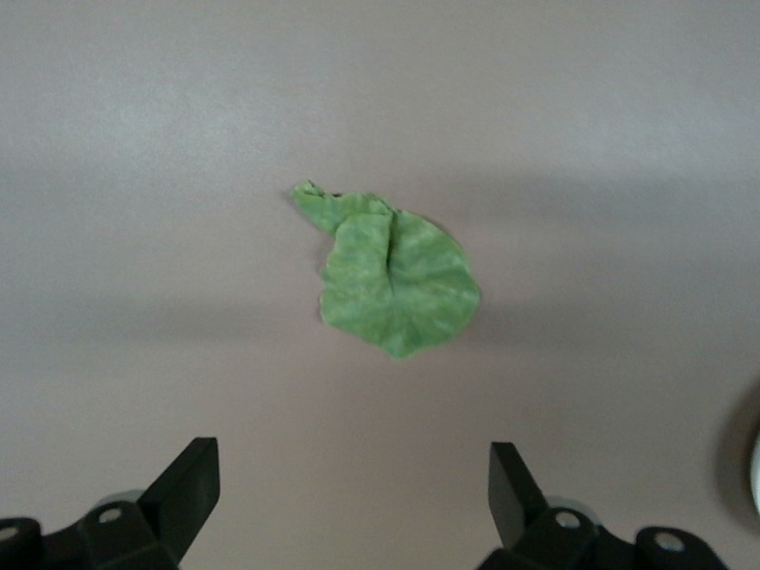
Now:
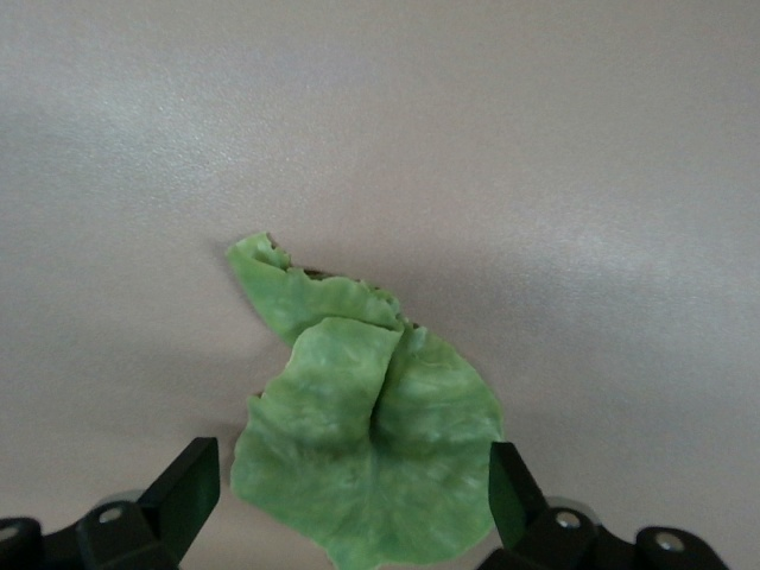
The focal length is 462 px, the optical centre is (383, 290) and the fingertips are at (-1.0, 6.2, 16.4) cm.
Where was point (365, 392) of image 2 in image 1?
[378, 250]
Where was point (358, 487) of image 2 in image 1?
[388, 305]
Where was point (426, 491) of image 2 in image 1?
[427, 299]
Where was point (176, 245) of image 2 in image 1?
[262, 198]
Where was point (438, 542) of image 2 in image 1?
[441, 328]
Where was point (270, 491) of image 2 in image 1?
[343, 317]
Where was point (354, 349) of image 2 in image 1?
[367, 229]
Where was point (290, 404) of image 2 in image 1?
[341, 266]
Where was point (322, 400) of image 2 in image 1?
[356, 260]
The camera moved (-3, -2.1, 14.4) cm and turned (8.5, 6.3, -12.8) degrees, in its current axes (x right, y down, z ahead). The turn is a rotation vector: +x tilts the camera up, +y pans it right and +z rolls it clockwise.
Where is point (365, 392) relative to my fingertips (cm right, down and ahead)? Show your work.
Match in image 1: (378, 250)
Lens distortion: small
With the camera's turn undone = (378, 250) rotated by (-8.5, -6.3, 12.8) degrees = (329, 312)
Disparity in y = 312 − 392 = -80 px
Pixels from centre = 312 − 290 = 22 px
Depth = (focal length × move down − pixels from centre × move ahead) / disparity = (462 × (-2.1) − 22 × 14.4) / (-80) = (-970.2 − 316.8) / (-80) = -1287 / (-80) = 16.1 cm
Right of the camera = (x − centre x) × depth / focal length = (365 − 383) × 16.1 / 462 = -0.6 cm
Down from the camera = (y − centre y) × depth / focal length = (392 − 290) × 16.1 / 462 = 3.6 cm
From the fingertips = (right, down, depth) − fingertips = (-0.6, 3.6, 16.1) − (-1.0, 6.2, 16.4) = (0.4, -2.6, -0.3) cm
Between the fingers? no
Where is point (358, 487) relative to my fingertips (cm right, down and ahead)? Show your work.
Match in image 1: (388, 305)
Lens distortion: small
With the camera's turn undone = (388, 305) rotated by (-8.5, -6.3, 12.8) degrees = (326, 369)
Disparity in y = 369 − 487 = -118 px
Pixels from centre = 369 − 290 = 79 px
Depth = (focal length × move down − pixels from centre × move ahead) / disparity = (462 × (-2.1) − 79 × 14.4) / (-118) = (-970.2 − 1137.6) / (-118) = -2107.8 / (-118) = 17.9 cm
Right of the camera = (x − centre x) × depth / focal length = (358 − 383) × 17.9 / 462 = -1.0 cm
Down from the camera = (y − centre y) × depth / focal length = (487 − 290) × 17.9 / 462 = 7.6 cm
From the fingertips = (right, down, depth) − fingertips = (-1.0, 7.6, 17.9) − (-1.0, 6.2, 16.4) = (0.0, 1.4, 1.5) cm
Between the fingers? maybe
